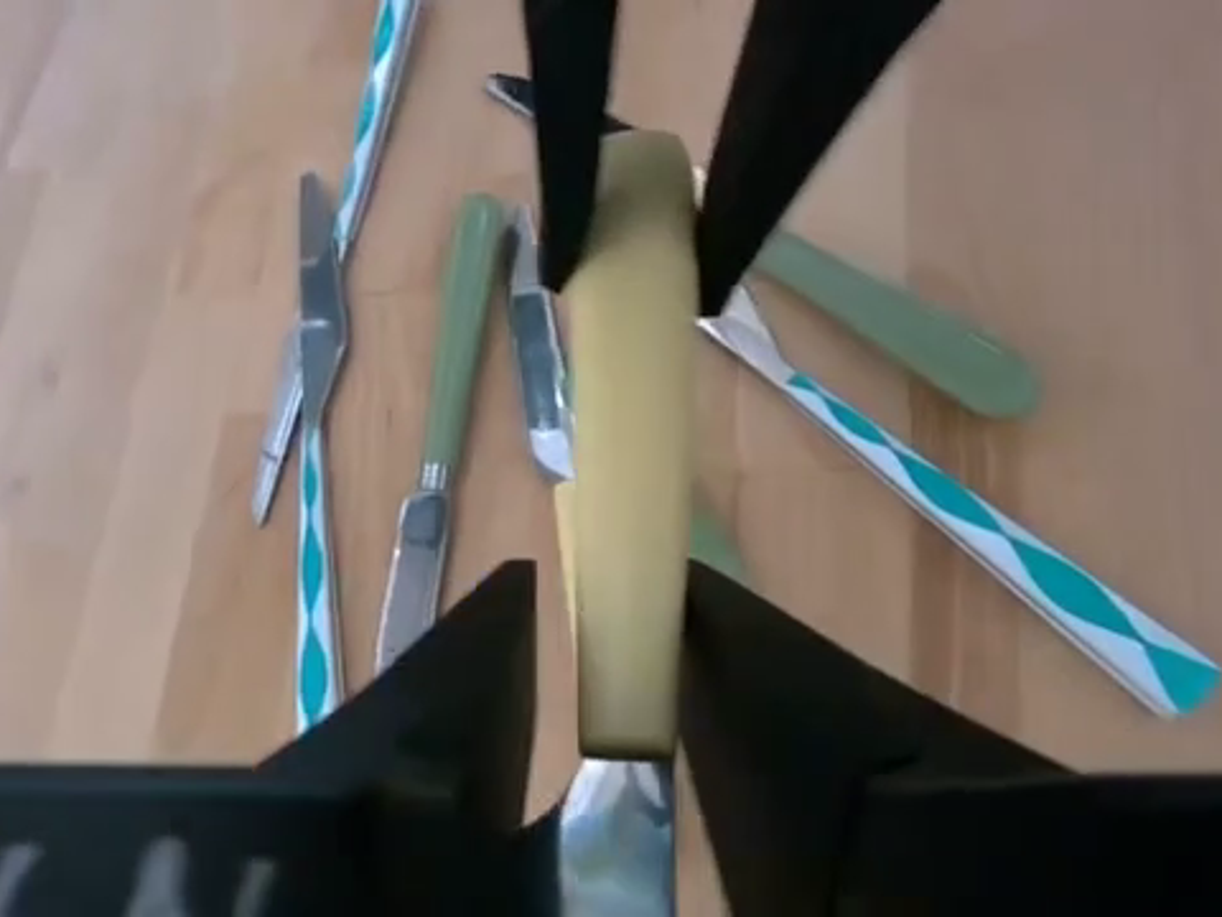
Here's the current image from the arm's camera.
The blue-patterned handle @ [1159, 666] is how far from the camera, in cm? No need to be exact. About 18 centimeters.
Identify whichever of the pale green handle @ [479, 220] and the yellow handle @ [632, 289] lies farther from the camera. The pale green handle is the farther one.
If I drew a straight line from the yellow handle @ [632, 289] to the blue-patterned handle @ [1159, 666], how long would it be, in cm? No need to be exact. Best guess: 16 centimeters.
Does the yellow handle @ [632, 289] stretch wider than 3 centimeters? No.
